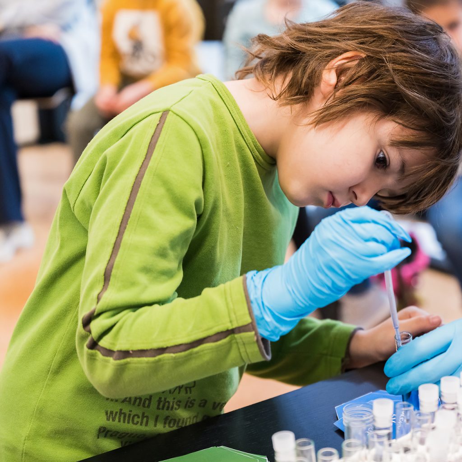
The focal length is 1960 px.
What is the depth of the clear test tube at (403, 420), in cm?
180.5
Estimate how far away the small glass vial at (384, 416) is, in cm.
178.8
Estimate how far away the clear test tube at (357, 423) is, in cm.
178.7
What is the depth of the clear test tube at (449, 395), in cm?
180.8
